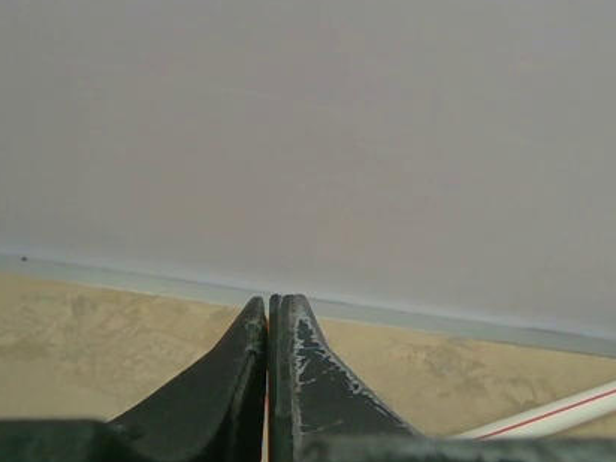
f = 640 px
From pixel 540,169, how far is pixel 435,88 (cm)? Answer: 12.2cm or so.
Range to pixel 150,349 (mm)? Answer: Estimated at 566mm.
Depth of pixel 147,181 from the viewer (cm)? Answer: Around 55.2cm.
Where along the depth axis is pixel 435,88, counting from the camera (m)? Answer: The camera is 0.479m from pixel 435,88.
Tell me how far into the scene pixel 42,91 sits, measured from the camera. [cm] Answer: Around 49.2cm.
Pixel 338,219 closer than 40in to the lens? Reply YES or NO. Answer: YES
